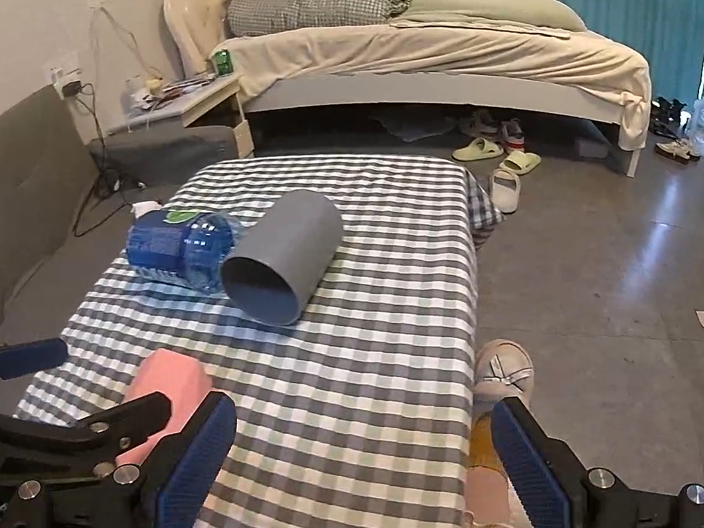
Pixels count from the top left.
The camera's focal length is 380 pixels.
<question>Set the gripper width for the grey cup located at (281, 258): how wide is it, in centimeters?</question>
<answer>Roughly 6.7cm.</answer>
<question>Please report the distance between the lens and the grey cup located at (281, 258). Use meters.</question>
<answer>Roughly 0.256m.</answer>
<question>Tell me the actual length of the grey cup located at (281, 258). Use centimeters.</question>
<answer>Roughly 11.4cm.</answer>
